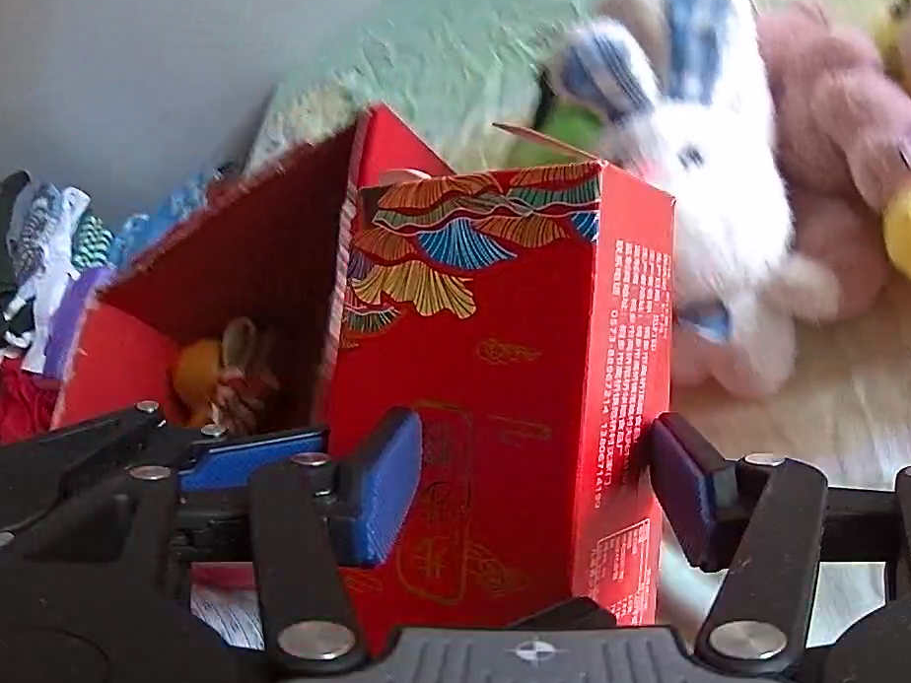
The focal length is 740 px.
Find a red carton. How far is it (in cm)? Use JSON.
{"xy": [506, 303], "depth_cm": 13.6}
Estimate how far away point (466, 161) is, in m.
0.51
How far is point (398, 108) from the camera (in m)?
0.61
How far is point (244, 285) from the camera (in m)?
0.46
